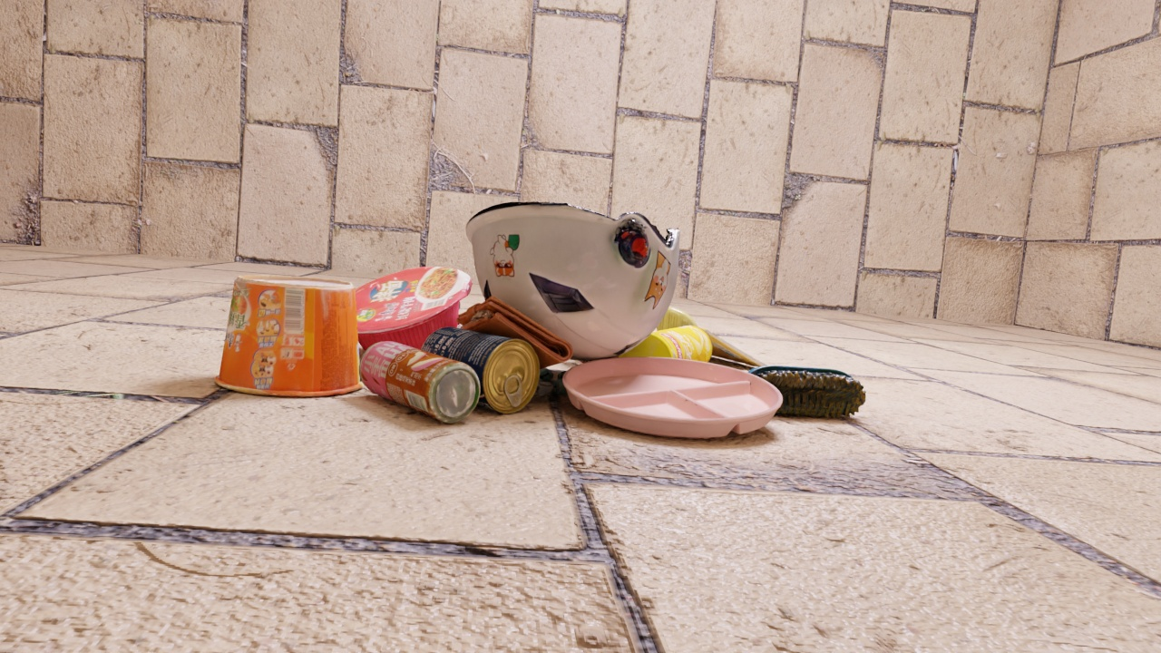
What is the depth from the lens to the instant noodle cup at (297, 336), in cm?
88.0
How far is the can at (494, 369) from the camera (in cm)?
86.3
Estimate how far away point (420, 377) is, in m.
0.785
